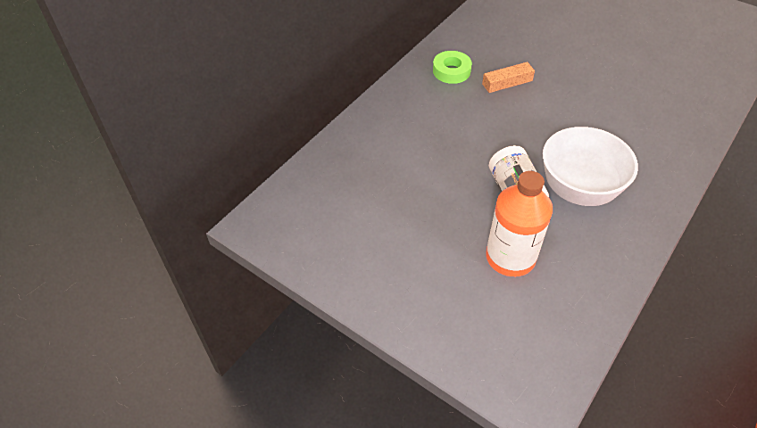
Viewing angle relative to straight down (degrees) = 39
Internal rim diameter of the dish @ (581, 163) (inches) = 5.0
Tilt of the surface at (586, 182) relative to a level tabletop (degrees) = 0
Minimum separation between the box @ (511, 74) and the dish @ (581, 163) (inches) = 6.2
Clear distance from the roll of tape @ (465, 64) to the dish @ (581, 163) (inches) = 8.3
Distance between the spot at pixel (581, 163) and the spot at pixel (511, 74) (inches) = 8.2
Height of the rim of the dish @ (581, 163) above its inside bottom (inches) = 1.5
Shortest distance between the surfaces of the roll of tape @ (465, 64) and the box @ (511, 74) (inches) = 1.1
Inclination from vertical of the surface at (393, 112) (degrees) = 90
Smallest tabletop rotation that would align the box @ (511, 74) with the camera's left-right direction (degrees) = 21
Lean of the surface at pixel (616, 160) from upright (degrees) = 18
